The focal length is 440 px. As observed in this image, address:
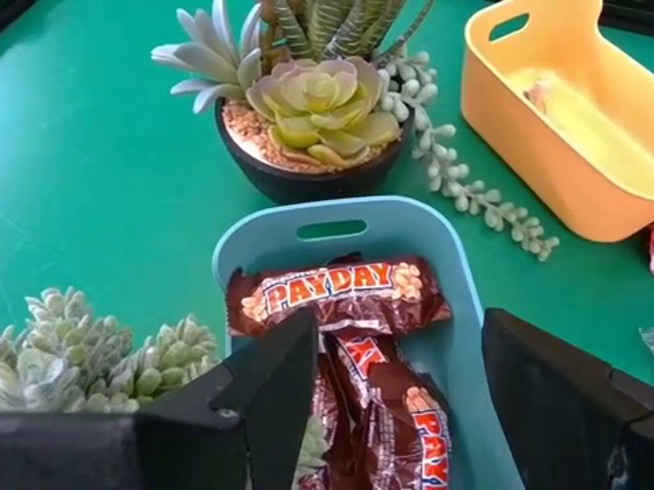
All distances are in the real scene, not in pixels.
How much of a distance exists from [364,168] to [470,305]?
3.13 inches

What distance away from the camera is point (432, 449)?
173 mm

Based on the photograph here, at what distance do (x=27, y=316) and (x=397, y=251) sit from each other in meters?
0.198

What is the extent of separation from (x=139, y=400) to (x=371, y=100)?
0.156 metres

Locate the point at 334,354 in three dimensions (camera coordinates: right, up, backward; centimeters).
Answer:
(0.4, -5.0, -20.1)

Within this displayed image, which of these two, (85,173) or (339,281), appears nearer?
(339,281)

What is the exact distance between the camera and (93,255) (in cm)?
25.6

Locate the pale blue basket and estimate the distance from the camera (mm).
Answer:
(451, 259), 186 mm

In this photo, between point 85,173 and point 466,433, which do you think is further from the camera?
point 85,173

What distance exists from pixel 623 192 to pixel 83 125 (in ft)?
1.064

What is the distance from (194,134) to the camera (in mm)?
296

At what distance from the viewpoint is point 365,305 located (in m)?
0.188

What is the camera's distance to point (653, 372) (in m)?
0.210

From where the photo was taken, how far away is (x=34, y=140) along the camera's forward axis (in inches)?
11.76

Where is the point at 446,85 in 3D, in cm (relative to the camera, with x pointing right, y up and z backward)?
(8.5, 11.3, -30.8)

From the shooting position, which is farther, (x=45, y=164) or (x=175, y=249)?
(x=45, y=164)

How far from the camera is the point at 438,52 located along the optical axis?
324 mm

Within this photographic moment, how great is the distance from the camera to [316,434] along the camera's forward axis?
5.23 inches
